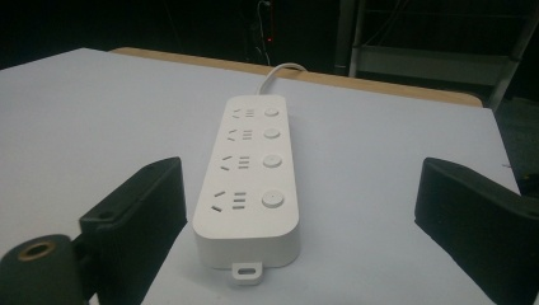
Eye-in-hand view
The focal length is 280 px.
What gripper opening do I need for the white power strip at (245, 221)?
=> Approximately 0.066 m.
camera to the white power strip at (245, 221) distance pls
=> Approximately 0.171 m.
